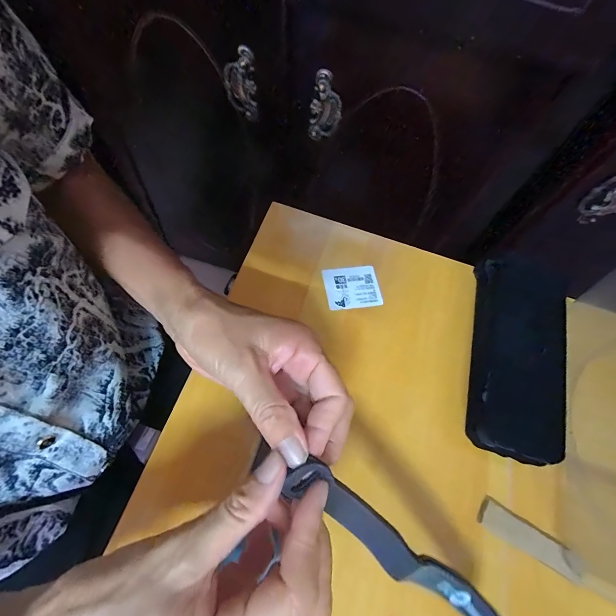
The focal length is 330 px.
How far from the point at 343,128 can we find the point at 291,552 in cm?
46.4

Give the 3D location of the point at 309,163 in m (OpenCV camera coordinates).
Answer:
(0.002, -0.216, 0.499)

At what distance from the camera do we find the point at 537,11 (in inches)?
11.51

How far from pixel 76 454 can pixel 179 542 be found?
0.162 metres

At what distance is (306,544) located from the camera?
15.0 centimetres

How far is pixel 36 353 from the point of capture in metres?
0.208

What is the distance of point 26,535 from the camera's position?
264 millimetres

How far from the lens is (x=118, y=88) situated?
0.439m

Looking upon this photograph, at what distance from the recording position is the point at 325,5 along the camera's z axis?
34.9cm

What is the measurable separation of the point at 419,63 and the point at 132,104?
37.1 centimetres

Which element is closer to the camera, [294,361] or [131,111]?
[294,361]

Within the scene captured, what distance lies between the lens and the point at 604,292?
0.363m

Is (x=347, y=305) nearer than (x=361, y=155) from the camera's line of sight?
Yes

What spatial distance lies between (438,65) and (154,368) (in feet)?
1.428

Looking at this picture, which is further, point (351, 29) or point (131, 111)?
point (131, 111)

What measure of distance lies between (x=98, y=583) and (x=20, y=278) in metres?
0.158

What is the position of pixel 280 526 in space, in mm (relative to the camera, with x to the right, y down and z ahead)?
(-15, 119, 183)

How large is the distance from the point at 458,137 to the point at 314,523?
1.444ft

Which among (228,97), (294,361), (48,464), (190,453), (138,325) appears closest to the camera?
(294,361)

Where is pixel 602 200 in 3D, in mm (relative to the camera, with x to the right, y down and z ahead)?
(347, -127, 394)

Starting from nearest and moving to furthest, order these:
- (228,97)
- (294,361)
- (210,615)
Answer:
(210,615), (294,361), (228,97)

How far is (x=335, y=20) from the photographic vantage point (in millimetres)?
356

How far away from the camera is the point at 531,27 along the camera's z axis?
300 mm
